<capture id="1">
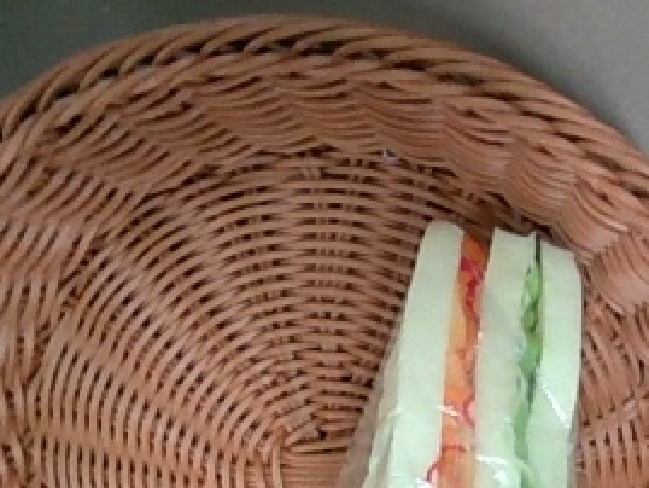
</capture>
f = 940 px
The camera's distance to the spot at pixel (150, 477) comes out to 33.1 centimeters.
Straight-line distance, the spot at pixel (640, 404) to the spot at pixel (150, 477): 16.8 centimeters.
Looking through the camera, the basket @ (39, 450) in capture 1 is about 34.4 centimeters away.
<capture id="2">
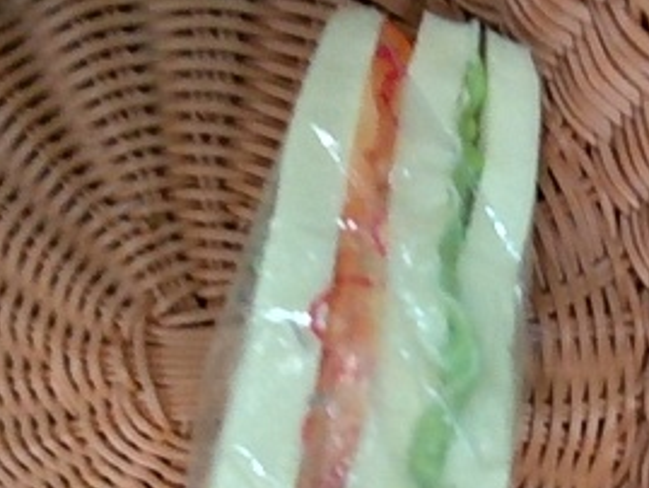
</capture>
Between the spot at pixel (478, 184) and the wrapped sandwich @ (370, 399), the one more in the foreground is the wrapped sandwich @ (370, 399).
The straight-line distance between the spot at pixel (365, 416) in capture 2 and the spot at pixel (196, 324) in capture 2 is 10.6 centimeters.
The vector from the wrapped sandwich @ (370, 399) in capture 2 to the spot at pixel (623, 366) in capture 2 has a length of 10.0 centimeters.
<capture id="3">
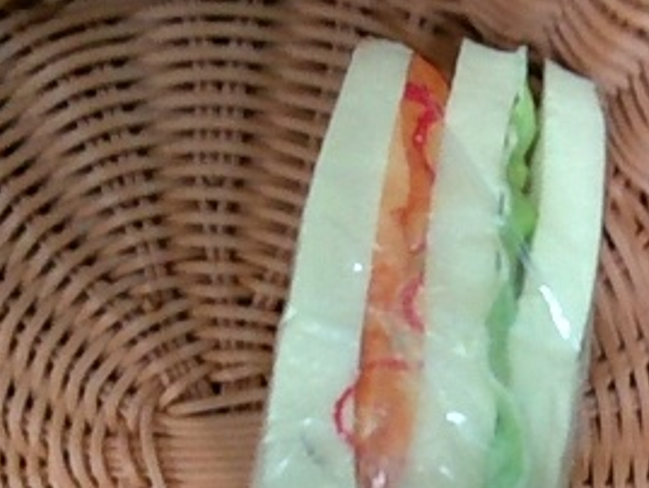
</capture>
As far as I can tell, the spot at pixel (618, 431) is 19.9 centimeters from the camera.
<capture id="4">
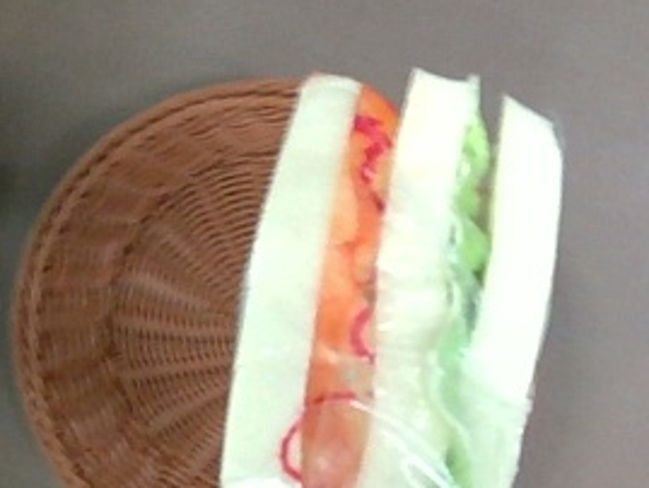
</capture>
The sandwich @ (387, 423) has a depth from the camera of 12.7 centimeters.
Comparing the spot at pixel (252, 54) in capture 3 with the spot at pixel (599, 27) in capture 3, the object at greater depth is the spot at pixel (252, 54) in capture 3.
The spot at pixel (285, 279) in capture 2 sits 16.5 centimeters from the camera.
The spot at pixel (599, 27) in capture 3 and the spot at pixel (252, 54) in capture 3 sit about 7.5 centimeters from each other.
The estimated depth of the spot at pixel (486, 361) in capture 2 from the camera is 16.3 centimeters.
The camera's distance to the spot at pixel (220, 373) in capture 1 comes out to 31.7 centimeters.
